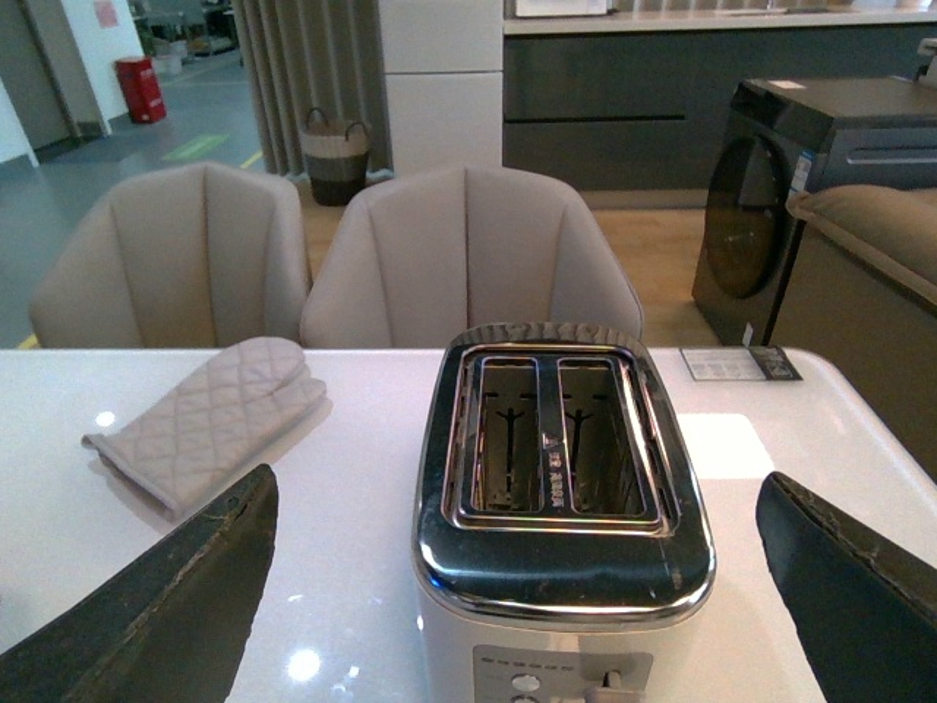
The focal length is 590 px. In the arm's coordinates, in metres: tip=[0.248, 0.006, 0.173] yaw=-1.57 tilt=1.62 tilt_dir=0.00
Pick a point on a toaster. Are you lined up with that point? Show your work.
Toaster: at (564, 500)
Where the gripper would land, going straight down: below the image
Error right in the image ~ 0.038 m
Error up in the image ~ 0.161 m
Image right, in the arm's axes = (cos(yaw), sin(yaw)) = (cos(-1.57), sin(-1.57)) = (0.001, -1.000)
Image up, in the arm's axes = (-sin(yaw), cos(yaw)) = (1.000, 0.001)
Move = error right * image right + error up * image up = 0.038 * (0.001, -1.000) + 0.161 * (1.000, 0.001) = (0.161, -0.038) m
New position = tip + move = (0.248, 0.006) + (0.161, -0.038) = (0.409, -0.032) m
Length of the move = sqrt(0.161**2 + (-0.038)**2) = 0.165 m
Lined up (within 0.02 m)? 0.165 >= 0.02, so no
